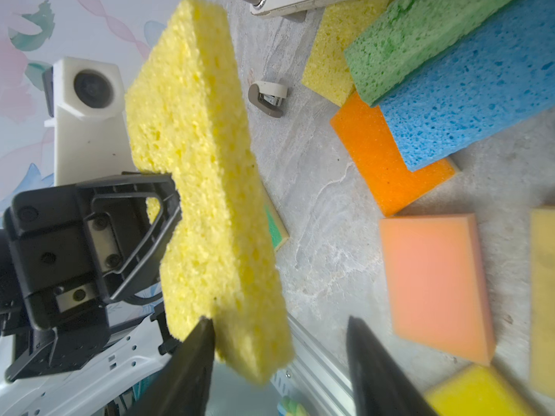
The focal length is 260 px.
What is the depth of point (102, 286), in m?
0.142
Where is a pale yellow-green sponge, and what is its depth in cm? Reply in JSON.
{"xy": [478, 392], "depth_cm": 20.0}
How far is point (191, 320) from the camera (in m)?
0.109
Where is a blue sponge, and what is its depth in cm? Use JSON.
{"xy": [537, 56], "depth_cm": 16.3}
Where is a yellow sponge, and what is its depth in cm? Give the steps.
Location: (185, 109)
Opposite edges: (167, 26), (239, 373)
Size in pixels = √((239 - 167)² + (373 - 26)²) = 354 px
Actual size ≈ 11.8 cm
Distance = focal length × actual size / size in pixels = 260 × 11.8 / 354 = 8.7 cm
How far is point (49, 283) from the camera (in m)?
0.136
